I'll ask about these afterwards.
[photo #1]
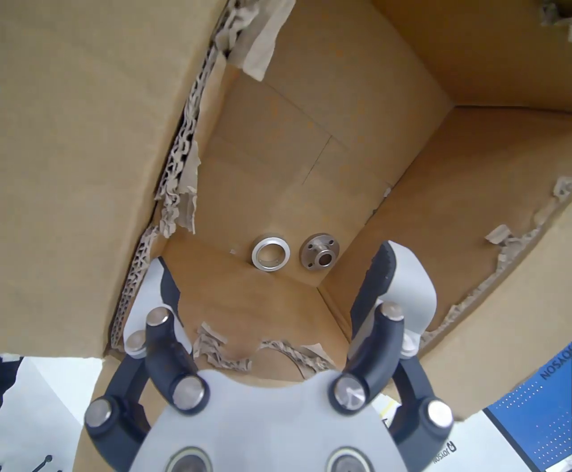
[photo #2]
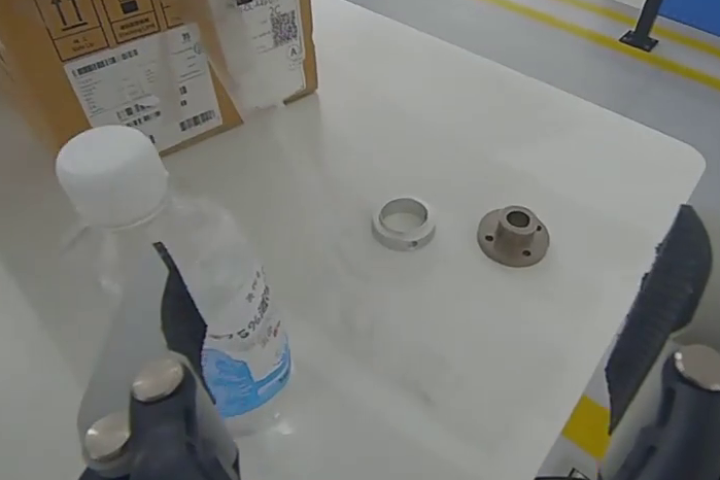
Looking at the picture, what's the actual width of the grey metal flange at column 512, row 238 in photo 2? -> Side to side, the width of the grey metal flange at column 512, row 238 in photo 2 is about 5.4 cm.
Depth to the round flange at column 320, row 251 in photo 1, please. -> The scene depth at the round flange at column 320, row 251 in photo 1 is 28.2 cm.
